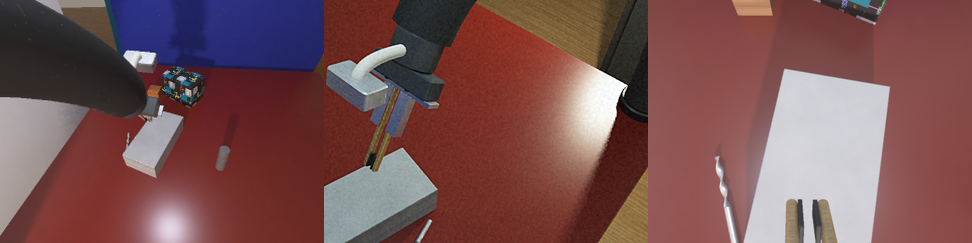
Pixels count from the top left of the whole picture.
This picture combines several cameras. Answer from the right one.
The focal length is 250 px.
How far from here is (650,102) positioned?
265 mm

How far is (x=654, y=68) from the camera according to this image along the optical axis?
27.5 centimetres

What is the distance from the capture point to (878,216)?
241 millimetres

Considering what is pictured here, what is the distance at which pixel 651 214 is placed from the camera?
23.8 cm

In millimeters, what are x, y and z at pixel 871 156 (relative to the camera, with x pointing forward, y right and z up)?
(202, 49, -28)

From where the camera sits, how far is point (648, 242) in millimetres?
232

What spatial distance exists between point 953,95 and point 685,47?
30.3 centimetres

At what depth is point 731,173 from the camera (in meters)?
0.248

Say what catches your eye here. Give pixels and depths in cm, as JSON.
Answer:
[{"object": "box", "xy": [818, 164], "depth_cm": 20.0}]

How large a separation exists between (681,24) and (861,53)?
0.215 metres

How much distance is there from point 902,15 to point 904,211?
8.44 inches

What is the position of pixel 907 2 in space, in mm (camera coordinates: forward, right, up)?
(298, 114, 140)

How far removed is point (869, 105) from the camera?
0.212 m

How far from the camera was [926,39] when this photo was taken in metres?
0.286
